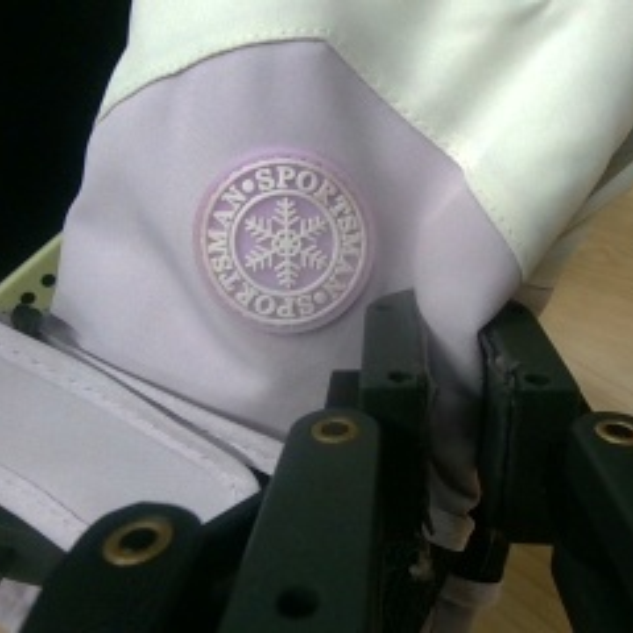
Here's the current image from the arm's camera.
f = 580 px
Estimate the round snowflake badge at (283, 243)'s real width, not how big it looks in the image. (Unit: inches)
1.2 in.
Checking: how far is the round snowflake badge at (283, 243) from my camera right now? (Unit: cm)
10.2 cm.
